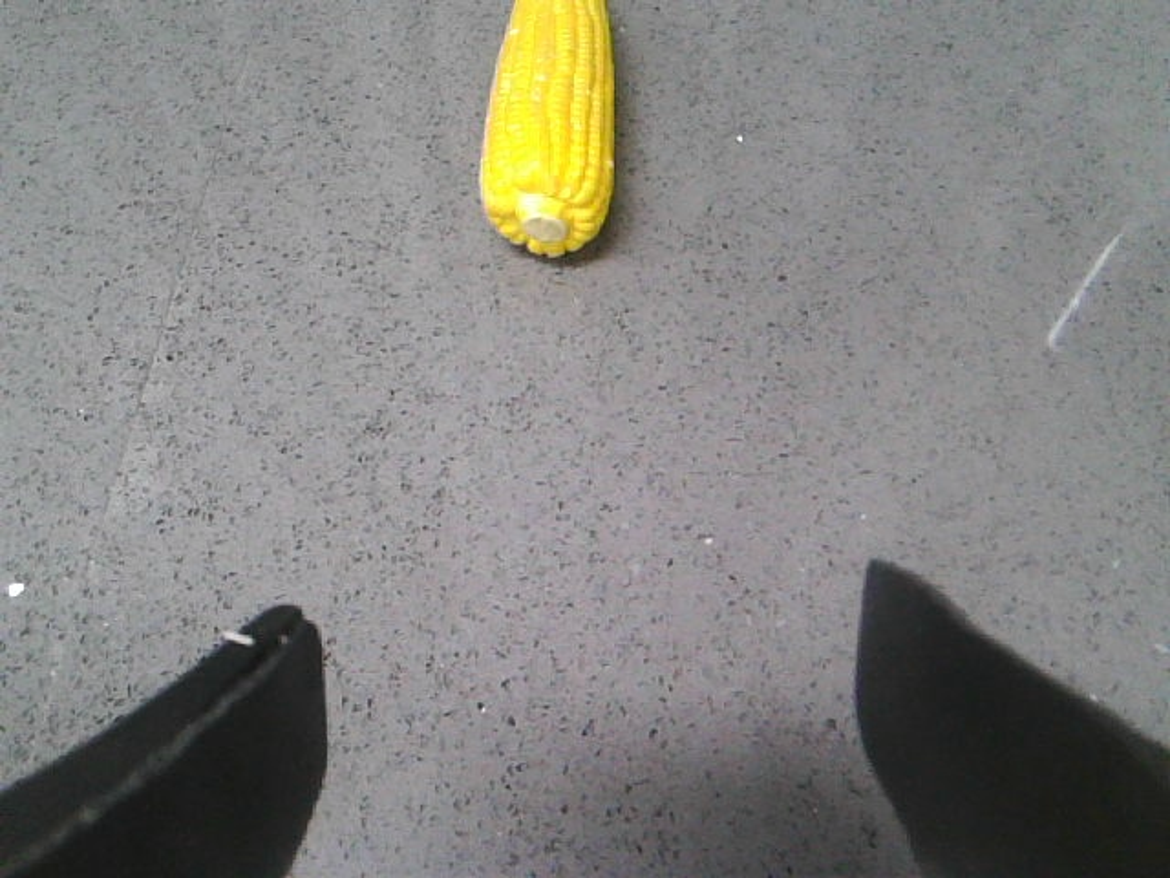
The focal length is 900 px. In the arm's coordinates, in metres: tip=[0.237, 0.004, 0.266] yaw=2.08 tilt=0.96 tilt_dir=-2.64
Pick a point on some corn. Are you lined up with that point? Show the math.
Corn: at (545, 165)
Where the gripper would land if lowered straight down: (603, 862)
Error right in the image ≈ -0.014 m
Error up in the image ≈ 0.222 m
Image right, in the arm's axes = (cos(yaw), sin(yaw)) = (cos(2.08), sin(2.08)) = (-0.487, 0.873)
Image up, in the arm's axes = (-sin(yaw), cos(yaw)) = (-0.873, -0.487)
Move = error right × image right + error up × image up = -0.014 × (-0.487, 0.873) + 0.222 × (-0.873, -0.487) = (-0.187, -0.120) m
New position = tip + move = (0.237, 0.004) + (-0.187, -0.120) = (0.050, -0.116) m
Length of the move = √((-0.187)² + (-0.120)²) = 0.222 m
Lined up (within 0.02 m)? 0.222 ≥ 0.02, so no
